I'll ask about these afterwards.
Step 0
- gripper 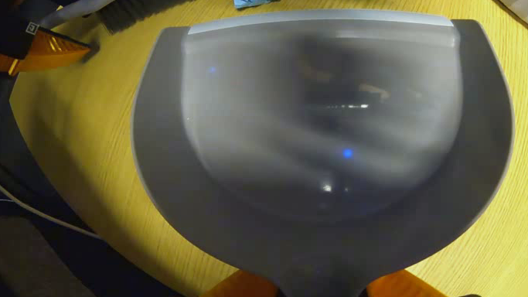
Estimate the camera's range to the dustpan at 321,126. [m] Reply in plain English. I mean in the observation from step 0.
0.145 m.

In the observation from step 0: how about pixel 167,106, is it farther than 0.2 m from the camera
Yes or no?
no

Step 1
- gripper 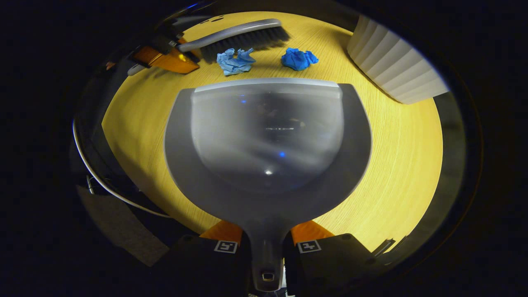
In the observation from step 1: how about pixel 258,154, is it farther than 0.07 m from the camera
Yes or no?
yes

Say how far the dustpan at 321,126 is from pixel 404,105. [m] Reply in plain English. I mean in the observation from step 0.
The distance is about 0.055 m.

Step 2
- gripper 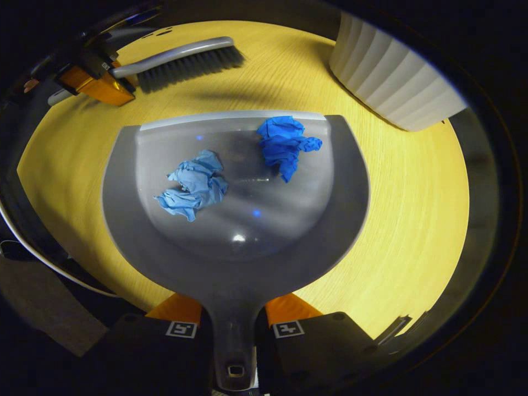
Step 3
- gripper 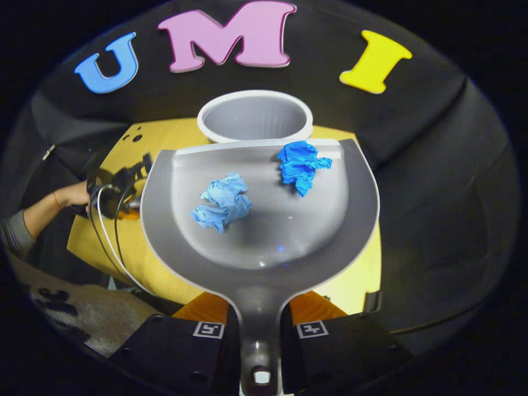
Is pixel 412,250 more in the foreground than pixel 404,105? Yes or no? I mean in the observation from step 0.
yes

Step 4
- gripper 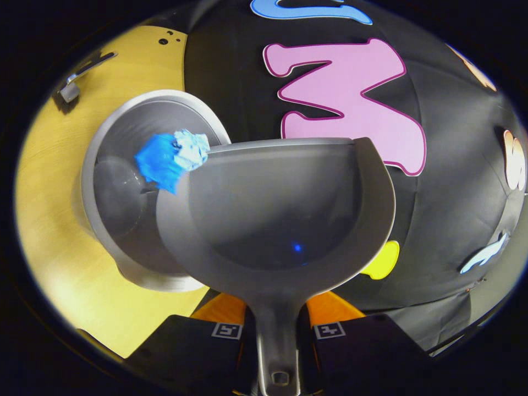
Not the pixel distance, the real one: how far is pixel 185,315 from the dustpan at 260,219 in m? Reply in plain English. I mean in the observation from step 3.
It's about 0.106 m.

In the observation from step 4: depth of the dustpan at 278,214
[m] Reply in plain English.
Its depth is about 0.150 m.

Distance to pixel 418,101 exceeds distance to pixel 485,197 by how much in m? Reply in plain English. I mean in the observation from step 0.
Just about 0.046 m.

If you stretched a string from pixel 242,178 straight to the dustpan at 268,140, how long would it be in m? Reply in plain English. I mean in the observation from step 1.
Roughly 0.059 m.

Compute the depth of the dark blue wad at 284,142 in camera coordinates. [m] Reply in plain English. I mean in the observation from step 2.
Around 0.152 m.

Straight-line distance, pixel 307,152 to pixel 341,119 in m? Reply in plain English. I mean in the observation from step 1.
Roughly 0.068 m.

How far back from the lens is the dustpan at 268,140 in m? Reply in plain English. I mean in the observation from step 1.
Roughly 0.148 m.

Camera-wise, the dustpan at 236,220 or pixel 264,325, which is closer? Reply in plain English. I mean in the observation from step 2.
I'd say pixel 264,325.

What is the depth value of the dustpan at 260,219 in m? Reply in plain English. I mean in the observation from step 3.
The depth is 0.152 m.

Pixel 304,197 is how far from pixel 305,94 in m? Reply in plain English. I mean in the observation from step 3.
Looks like 0.365 m.

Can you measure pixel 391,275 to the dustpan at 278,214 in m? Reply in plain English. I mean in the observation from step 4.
That's roughly 0.521 m.

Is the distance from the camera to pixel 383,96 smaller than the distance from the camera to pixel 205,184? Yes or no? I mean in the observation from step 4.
no

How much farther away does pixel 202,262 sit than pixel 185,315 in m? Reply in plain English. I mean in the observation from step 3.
The gap is 0.059 m.

